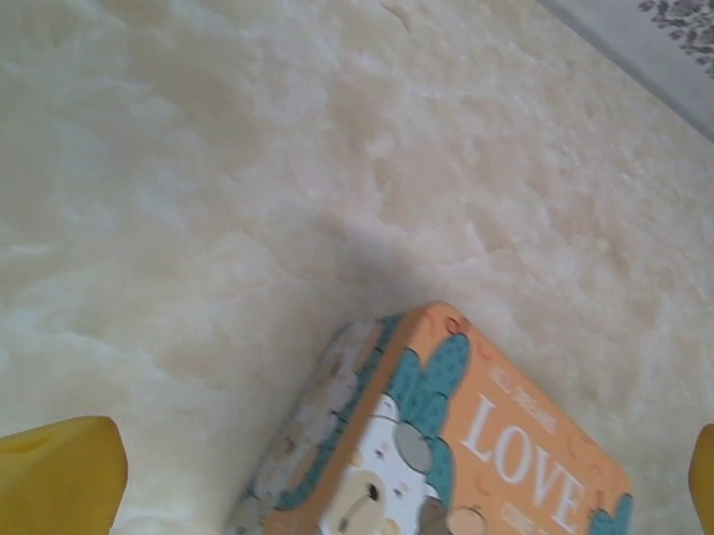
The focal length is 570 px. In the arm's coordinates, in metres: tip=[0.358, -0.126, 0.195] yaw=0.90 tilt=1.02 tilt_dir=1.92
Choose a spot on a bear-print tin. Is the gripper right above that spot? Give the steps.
Bear-print tin: pixel (420, 466)
Going straight down, the gripper lands at: (106, 451)
Offset right in the image ≈ 0.096 m
Offset up in the image ≈ -0.004 m
Image right, in the arm's axes = (cos(yaw), sin(yaw)) = (cos(0.90), sin(0.90)) = (0.622, 0.783)
Image up, in the arm's axes = (-sin(yaw), cos(yaw)) = (-0.783, 0.622)
Move = offset right × image right + offset up × image up = 0.096 × (0.622, 0.783) + (-0.004) × (-0.783, 0.622) = (0.063, 0.073) m
Target = tip + move = (0.358, -0.126) + (0.063, 0.073) = (0.421, -0.053) m
Distance to move = √(0.063² + 0.073²) = 0.096 m
Lined up (within 0.02 m)? 0.096 ≥ 0.02, so no
